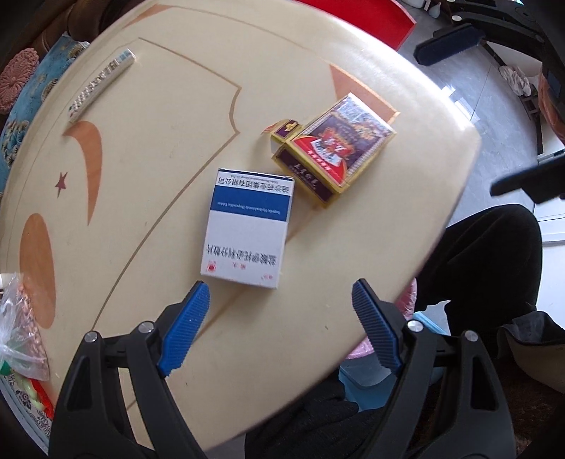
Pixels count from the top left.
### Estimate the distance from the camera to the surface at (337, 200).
Looks like 188 mm.

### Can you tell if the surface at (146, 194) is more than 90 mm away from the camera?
Yep

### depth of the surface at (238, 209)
About 164 mm.

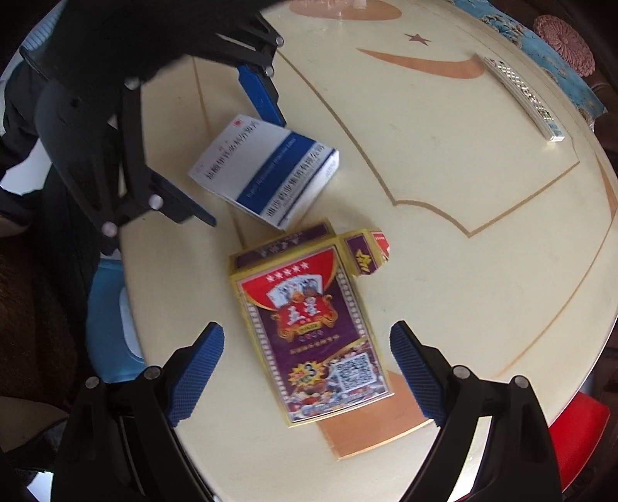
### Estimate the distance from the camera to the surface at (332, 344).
Looks like 112 mm.

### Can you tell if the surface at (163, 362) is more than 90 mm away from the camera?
Yep

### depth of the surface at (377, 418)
About 121 mm.

